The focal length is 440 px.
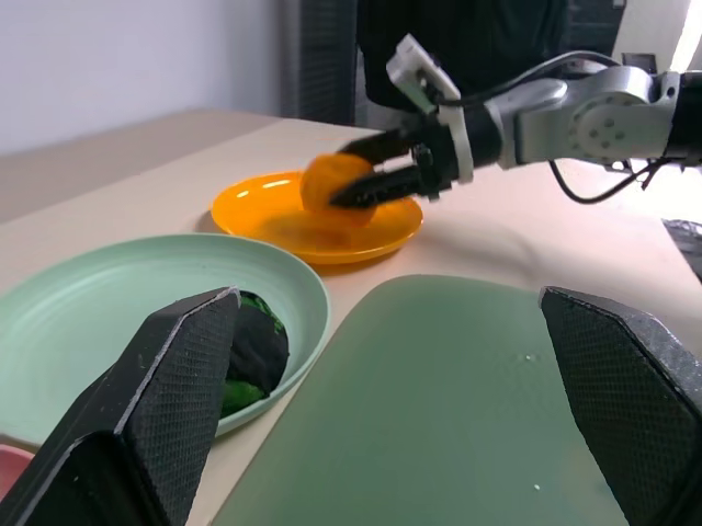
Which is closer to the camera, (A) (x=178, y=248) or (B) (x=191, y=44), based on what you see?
(A) (x=178, y=248)

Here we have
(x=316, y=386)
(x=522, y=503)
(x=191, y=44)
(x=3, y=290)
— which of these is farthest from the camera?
(x=191, y=44)

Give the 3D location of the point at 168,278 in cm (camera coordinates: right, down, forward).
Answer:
(-13.2, 1.0, 31.2)

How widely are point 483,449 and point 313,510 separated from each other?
0.276 ft

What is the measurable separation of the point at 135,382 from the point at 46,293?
264 mm

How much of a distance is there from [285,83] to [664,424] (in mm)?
1281

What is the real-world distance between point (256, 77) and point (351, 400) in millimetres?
1014

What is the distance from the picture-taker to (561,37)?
2.949 feet

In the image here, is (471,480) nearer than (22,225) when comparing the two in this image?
Yes

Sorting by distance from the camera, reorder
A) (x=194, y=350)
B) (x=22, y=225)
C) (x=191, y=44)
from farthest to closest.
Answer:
(x=191, y=44) → (x=22, y=225) → (x=194, y=350)

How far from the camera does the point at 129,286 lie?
0.986 feet

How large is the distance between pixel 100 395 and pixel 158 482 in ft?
0.051

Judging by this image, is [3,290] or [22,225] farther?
[22,225]

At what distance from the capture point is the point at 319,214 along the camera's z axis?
0.372 m

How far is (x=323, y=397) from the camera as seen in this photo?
0.229m

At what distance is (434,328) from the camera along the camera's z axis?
0.284m

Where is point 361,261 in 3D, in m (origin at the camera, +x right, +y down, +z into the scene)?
(0.008, -0.003, 0.342)

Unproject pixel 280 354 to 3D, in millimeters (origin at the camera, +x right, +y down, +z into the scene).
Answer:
(-34, 43, 209)

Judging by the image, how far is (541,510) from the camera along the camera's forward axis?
0.179 metres

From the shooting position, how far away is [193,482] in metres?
0.073

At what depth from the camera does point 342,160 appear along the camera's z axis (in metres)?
0.362

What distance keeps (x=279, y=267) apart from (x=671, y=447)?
27.3 cm

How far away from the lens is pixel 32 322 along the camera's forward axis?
253 millimetres
